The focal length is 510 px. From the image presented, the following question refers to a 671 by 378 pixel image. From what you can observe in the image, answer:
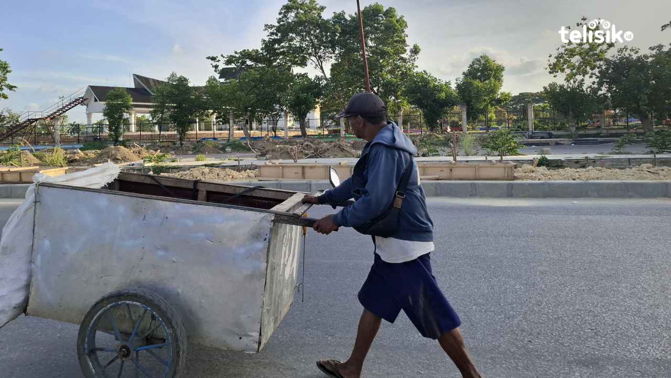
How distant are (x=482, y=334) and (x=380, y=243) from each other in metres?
1.34

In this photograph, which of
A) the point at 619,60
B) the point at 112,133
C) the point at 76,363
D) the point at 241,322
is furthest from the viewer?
the point at 112,133

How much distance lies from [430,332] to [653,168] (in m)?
11.7

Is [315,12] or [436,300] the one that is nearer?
[436,300]

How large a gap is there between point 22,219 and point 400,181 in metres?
1.94

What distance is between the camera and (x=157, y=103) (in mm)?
38406

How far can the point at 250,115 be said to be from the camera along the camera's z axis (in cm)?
3541

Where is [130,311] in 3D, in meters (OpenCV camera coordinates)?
(-1.02, 0.60, 2.52)

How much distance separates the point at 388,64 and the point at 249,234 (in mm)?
34544

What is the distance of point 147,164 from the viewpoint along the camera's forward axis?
58.0 ft

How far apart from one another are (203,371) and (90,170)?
1527 mm

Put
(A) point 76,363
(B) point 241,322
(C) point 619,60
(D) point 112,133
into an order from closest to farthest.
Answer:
(B) point 241,322
(A) point 76,363
(C) point 619,60
(D) point 112,133

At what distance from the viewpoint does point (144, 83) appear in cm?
5894

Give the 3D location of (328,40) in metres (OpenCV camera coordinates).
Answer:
(-0.46, -10.36, 35.44)

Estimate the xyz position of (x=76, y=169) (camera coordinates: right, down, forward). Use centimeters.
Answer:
(-657, -50, 1289)

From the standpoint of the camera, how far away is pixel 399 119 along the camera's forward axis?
113ft

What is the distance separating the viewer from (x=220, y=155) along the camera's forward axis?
27688 mm

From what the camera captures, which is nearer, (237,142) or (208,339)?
(208,339)

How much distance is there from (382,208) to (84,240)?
1515mm

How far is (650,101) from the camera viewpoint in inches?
1199

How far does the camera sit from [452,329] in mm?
2541

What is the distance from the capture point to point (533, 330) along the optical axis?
3.54 m
